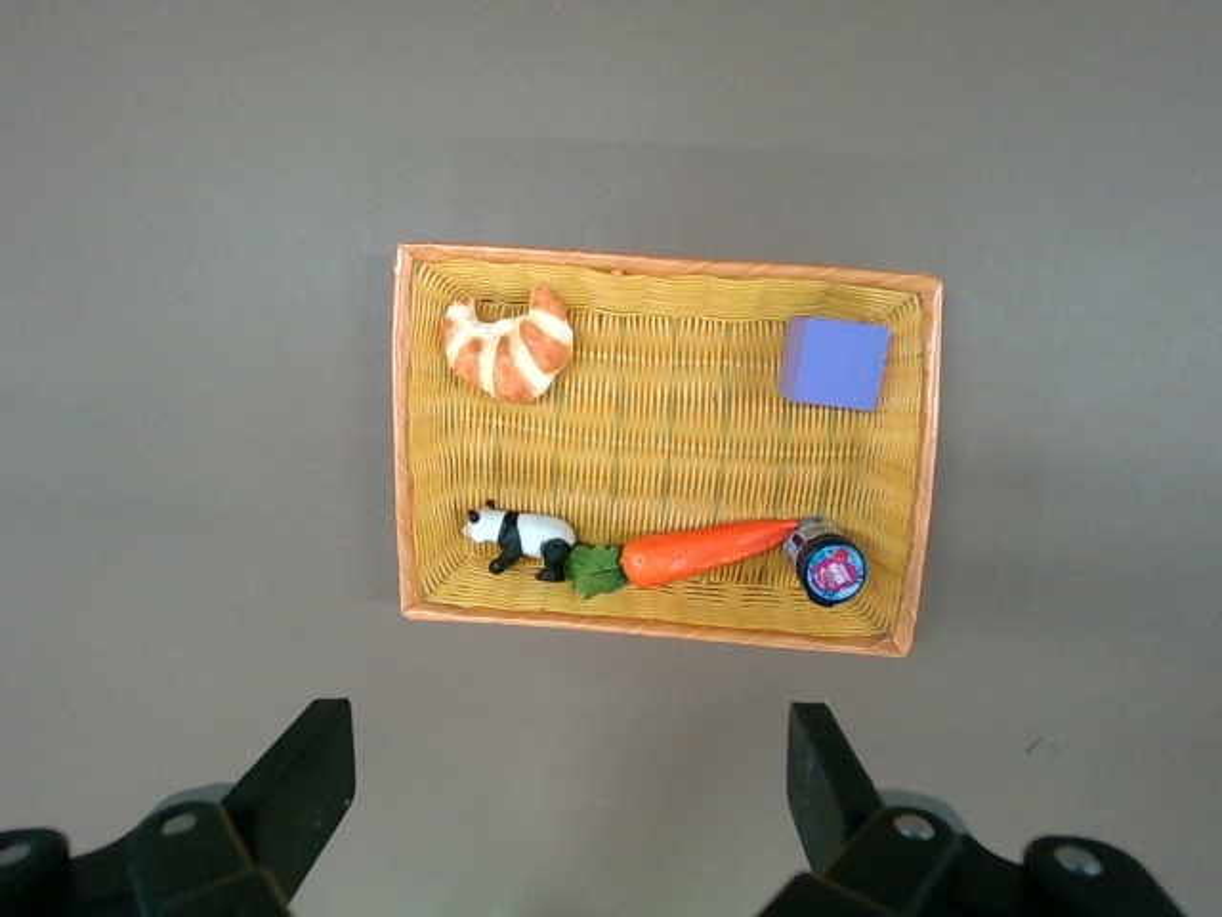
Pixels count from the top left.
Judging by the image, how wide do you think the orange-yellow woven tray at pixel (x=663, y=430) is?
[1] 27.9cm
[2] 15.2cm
1
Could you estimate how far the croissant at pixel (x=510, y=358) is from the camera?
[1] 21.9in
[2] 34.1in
1
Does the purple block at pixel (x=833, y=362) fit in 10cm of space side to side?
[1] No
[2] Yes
2
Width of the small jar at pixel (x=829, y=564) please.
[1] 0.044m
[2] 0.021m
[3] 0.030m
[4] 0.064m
1
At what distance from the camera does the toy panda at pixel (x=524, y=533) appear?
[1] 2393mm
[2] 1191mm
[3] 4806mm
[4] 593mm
4
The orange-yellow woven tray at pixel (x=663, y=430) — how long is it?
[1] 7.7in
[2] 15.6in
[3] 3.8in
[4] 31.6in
2
